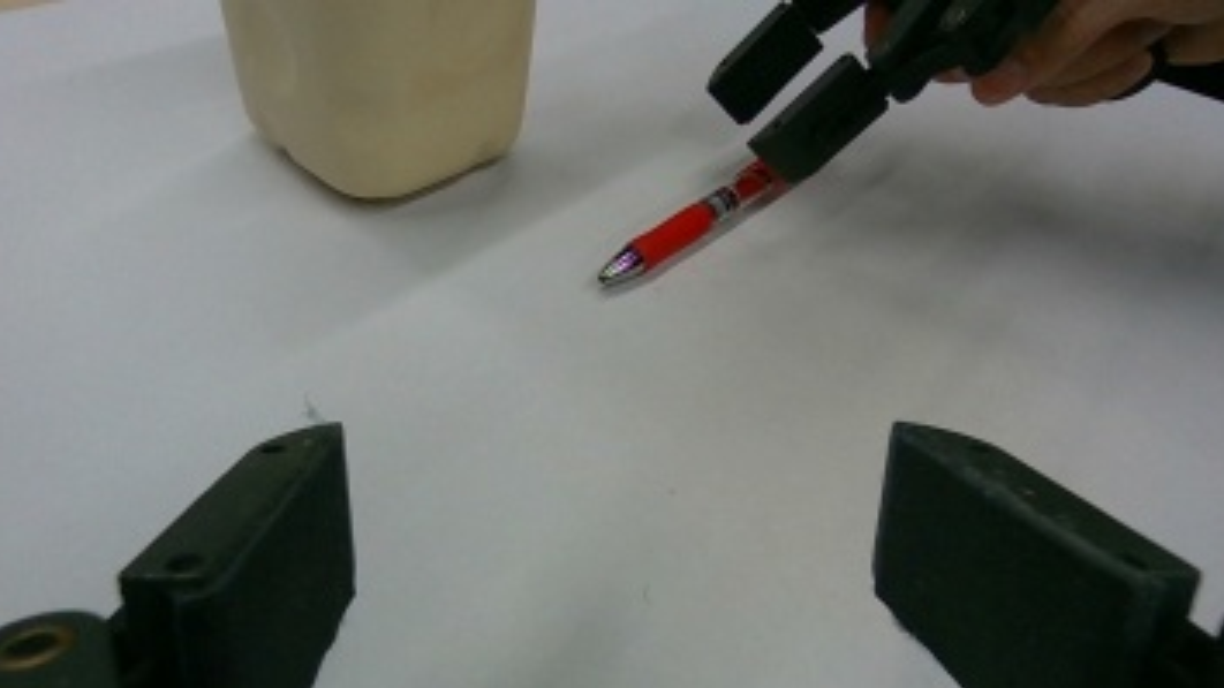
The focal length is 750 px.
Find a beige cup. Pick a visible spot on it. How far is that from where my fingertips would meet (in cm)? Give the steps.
Where the fingertips would meet: pixel (620, 465), depth ≈ 11.4 cm
Beige cup: pixel (382, 81), depth ≈ 22.4 cm
Ahead = object depth - fingertip depth = 22.4 - 11.4 = 11.0 cm
Right of the fingertips ≈ -6.2 cm
Down from the fingertips ≈ -10.8 cm
Straight-line distance = sqrt(ahead^2 + right^2 + down^2) = sqrt(11.0^2 + (-6.2)^2 + (-10.8)^2) = 16.6 cm
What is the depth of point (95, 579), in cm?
16.1
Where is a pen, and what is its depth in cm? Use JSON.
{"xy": [720, 198], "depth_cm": 27.5}
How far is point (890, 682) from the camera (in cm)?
16.8
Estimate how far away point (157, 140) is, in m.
0.275
